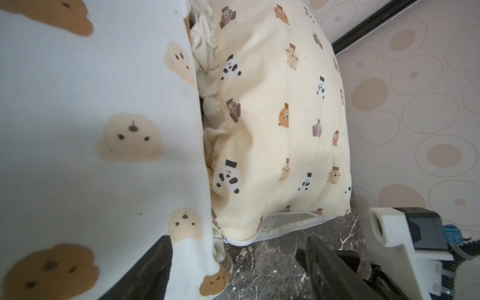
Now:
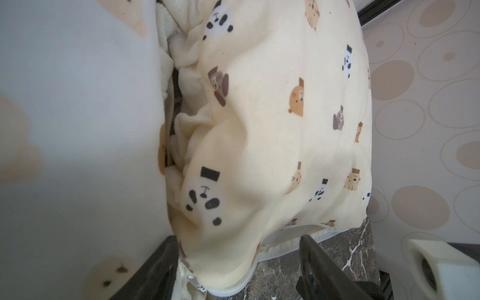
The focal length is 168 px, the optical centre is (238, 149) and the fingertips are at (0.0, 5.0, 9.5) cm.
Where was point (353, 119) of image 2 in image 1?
[329, 128]
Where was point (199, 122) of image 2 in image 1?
[221, 133]
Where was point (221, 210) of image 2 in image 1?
[239, 184]
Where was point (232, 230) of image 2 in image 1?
[245, 197]
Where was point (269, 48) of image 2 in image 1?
[264, 86]
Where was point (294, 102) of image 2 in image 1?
[282, 118]
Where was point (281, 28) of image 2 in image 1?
[272, 73]
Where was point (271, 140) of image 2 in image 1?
[267, 144]
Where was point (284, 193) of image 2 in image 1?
[278, 179]
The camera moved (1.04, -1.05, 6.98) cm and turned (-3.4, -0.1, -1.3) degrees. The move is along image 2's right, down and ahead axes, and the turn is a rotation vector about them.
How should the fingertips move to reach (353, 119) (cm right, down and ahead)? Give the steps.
Match in image 1: (329, 128)
Lens distortion: small
With the camera's turn undone = (329, 128) rotated by (3.4, 0.1, 1.3) degrees = (331, 120)
Shift in x = 331 − 353 = -22 px
Pixels from centre = 331 − 238 = 93 px
Depth = (focal length × move right − pixels from centre × move ahead) / shift = (168 × 1.04 − 93 × 6.98) / (-22) = (174.72 − 649.14) / (-22) = -474.42 / (-22) = 21.6 cm
Right of the camera ≈ 14.9 cm
Down from the camera ≈ -3.6 cm
Offset = (right, down, depth) − fingertips = (14.9, -3.6, 21.6) − (0.0, 5.0, 9.5) = (14.9, -8.6, 12.1) cm
Between the fingers? no
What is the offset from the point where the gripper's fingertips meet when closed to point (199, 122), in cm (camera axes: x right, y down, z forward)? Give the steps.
Match in image 1: (221, 133)
Lens distortion: small
With the camera's turn undone = (221, 133) rotated by (3.4, 0.1, 1.3) degrees = (222, 122)
Shift in x = 222 − 199 = 23 px
Pixels from centre = 222 − 238 = -16 px
Depth = (focal length × move right − pixels from centre × move ahead) / shift = (168 × 1.04 − (-16) × 6.98) / 23 = (174.72 − (-111.68)) / 23 = 286.4 / 23 = 12.5 cm
Right of the camera = (x − centre x) × depth / focal length = (199 − 238) × 12.5 / 168 = -2.9 cm
Down from the camera = (y − centre y) × depth / focal length = (122 − 149) × 12.5 / 168 = -2.0 cm
Offset = (right, down, depth) − fingertips = (-2.9, -2.0, 12.5) − (0.0, 5.0, 9.5) = (-2.9, -7.0, 3.0) cm
Between the fingers? no
